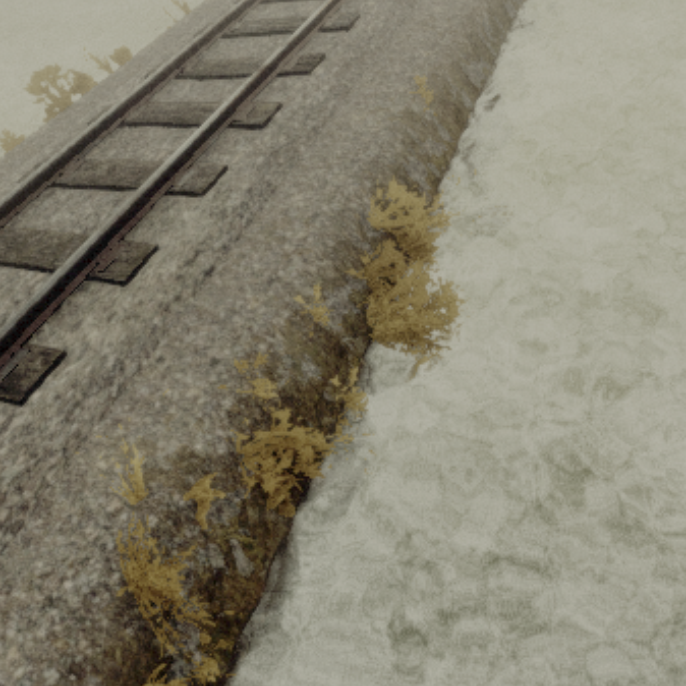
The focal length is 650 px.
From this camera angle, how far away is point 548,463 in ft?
16.3

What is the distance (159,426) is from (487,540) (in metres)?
2.34

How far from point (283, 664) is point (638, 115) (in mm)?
8014

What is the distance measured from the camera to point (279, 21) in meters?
9.69

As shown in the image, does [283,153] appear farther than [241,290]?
Yes

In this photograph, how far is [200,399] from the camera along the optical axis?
178 inches

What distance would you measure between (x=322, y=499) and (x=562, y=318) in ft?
9.45

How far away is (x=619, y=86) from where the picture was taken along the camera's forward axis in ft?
31.5

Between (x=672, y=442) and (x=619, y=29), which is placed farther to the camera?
(x=619, y=29)

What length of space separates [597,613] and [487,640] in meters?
0.67

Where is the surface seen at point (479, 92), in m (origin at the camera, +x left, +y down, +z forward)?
(-1.67, -3.20, 8.81)

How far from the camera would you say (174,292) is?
536 centimetres

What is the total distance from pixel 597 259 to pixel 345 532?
3856 mm

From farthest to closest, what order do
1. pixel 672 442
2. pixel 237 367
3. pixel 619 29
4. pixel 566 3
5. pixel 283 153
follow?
pixel 566 3, pixel 619 29, pixel 283 153, pixel 672 442, pixel 237 367

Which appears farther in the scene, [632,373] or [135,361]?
[632,373]

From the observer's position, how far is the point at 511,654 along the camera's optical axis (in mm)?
3944

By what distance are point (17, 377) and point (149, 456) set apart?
4.33 ft

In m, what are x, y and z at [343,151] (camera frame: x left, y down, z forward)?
(0.05, -1.99, 6.94)

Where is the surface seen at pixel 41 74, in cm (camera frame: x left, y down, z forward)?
(439, -389, 898)

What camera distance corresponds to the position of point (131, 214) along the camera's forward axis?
5989 mm

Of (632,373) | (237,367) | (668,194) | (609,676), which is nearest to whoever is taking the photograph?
(609,676)

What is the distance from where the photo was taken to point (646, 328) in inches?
234

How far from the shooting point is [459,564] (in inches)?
173
